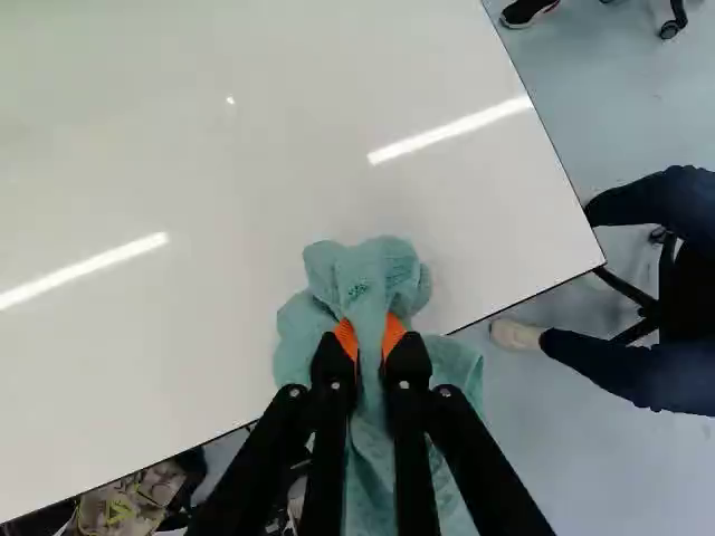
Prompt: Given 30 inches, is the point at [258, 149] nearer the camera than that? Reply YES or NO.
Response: YES

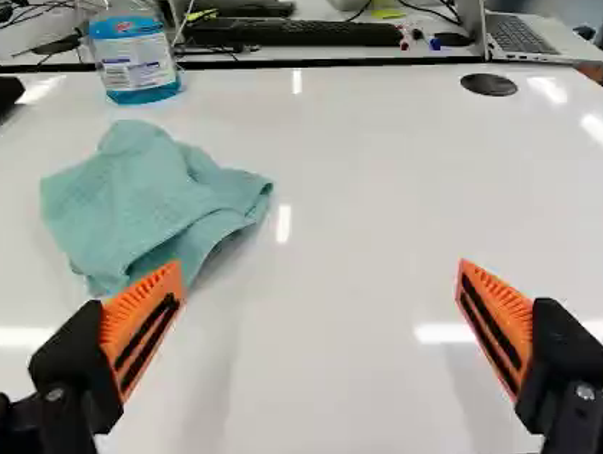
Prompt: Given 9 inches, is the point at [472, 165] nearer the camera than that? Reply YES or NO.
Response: NO

